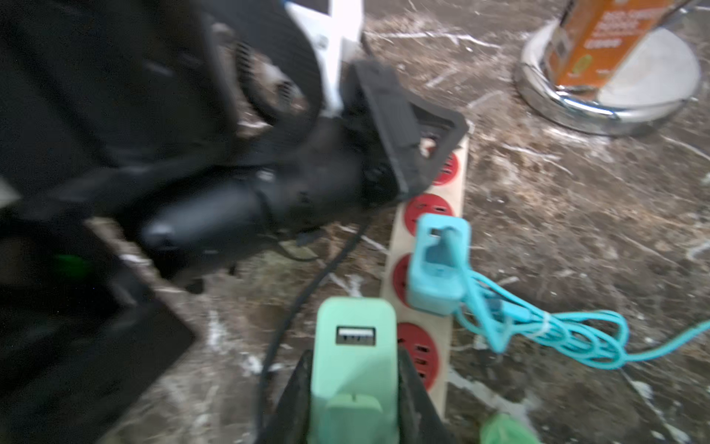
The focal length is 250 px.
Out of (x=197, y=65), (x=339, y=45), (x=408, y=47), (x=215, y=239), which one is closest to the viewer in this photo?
(x=197, y=65)

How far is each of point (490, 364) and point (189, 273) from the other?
0.186 meters

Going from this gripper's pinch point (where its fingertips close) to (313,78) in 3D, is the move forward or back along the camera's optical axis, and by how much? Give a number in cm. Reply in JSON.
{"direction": "back", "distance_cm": 2.6}

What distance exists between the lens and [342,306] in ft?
0.259

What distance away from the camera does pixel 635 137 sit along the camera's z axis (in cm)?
22.1

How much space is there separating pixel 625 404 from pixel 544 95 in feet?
0.761

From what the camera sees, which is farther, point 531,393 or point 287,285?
point 287,285

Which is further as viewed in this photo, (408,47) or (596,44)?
(408,47)

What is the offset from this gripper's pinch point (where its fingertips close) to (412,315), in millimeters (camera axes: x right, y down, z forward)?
(37, 6, 62)

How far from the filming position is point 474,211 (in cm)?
21.2

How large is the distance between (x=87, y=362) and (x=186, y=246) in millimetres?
42

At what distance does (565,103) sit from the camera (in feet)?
0.738

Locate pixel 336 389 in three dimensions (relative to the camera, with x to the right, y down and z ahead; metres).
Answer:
(-0.005, 0.046, 0.072)

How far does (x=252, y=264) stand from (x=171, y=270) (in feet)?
0.391

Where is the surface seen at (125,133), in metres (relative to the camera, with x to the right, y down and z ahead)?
(-0.060, -0.021, 0.065)

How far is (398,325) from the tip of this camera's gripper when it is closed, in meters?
0.066

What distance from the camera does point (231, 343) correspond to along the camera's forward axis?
0.638ft

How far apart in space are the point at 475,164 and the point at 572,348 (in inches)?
5.80

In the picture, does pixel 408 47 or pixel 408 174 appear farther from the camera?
pixel 408 47

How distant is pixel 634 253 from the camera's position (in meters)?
0.182

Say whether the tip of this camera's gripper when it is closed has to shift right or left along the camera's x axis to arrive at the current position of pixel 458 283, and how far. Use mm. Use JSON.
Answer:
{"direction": "right", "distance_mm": 48}

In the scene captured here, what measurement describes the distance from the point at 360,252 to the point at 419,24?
310mm

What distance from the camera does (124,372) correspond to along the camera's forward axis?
0.077m

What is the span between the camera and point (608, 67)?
200mm

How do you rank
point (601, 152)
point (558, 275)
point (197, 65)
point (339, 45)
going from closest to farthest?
point (197, 65) → point (339, 45) → point (558, 275) → point (601, 152)

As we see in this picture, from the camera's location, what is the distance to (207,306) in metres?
0.209

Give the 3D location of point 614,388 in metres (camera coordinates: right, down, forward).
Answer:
(0.161, 0.097, 0.152)
